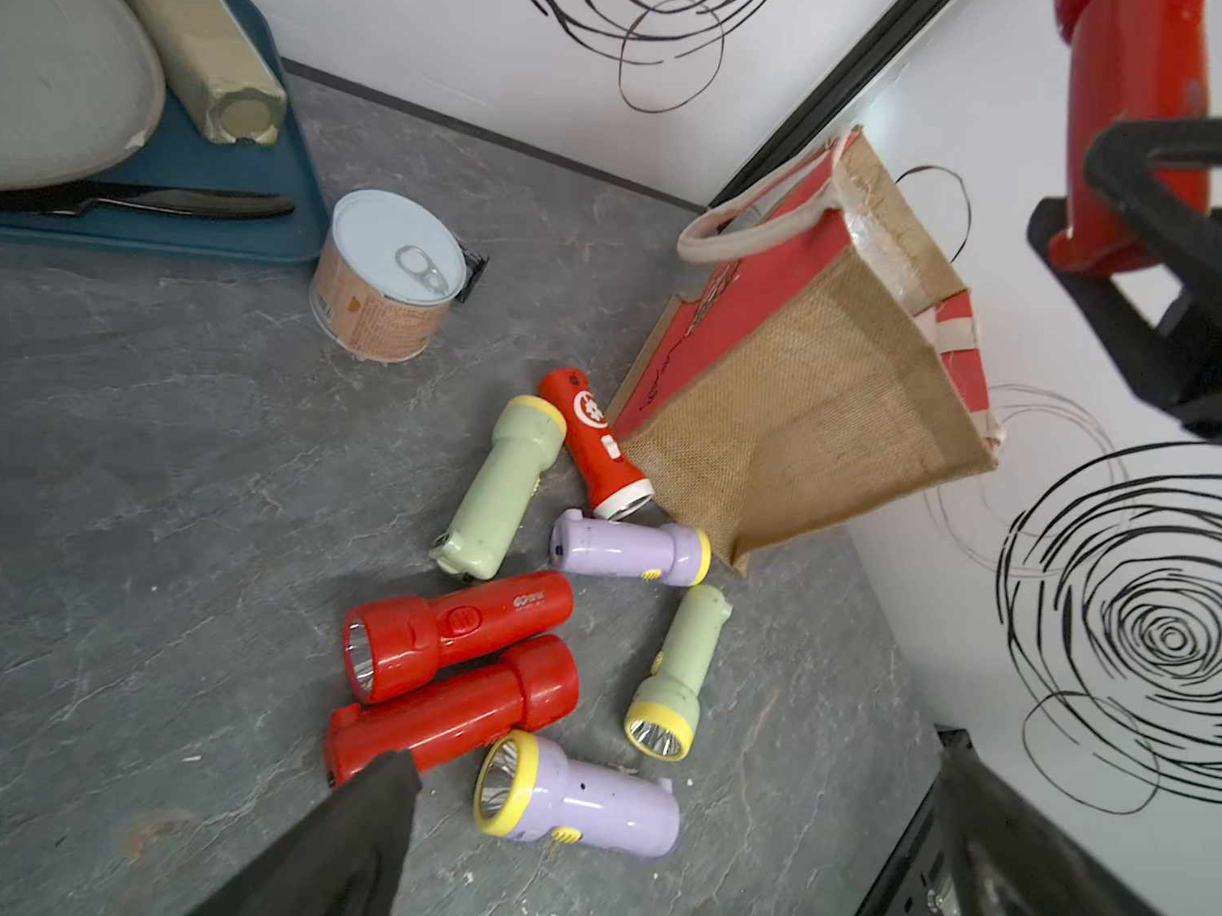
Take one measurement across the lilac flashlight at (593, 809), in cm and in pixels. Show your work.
True size ~ 12.2 cm
Opposite edges: (480, 775), (677, 834)
Apparent size = sqrt((677 - 480)**2 + (834 - 775)**2) = 206 px
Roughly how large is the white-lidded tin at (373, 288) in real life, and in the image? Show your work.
True size ~ 9.5 cm
Opposite edges: (341, 345), (421, 207)
Apparent size = sqrt((421 - 341)**2 + (345 - 207)**2) = 160 px
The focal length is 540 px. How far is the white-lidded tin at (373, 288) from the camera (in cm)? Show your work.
Depth = focal length * true size / apparent size = 540 * 9.5 / 160 = 32.1 cm
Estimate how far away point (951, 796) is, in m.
0.089
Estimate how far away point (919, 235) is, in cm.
49.8
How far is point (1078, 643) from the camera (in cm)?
57.8
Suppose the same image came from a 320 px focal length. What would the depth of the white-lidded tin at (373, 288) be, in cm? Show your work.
Depth = focal length * true size / apparent size = 320 * 9.5 / 160 = 19.0 cm
